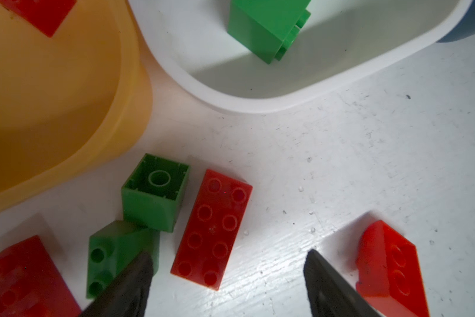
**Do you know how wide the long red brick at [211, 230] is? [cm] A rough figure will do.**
About 3cm.

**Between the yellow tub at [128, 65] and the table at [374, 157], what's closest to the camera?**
The yellow tub.

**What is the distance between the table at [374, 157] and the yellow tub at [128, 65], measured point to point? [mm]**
About 174mm.

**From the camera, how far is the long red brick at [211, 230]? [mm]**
About 122mm.

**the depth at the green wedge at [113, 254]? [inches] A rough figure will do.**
About 4in.

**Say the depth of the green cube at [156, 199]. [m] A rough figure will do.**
About 0.11m.

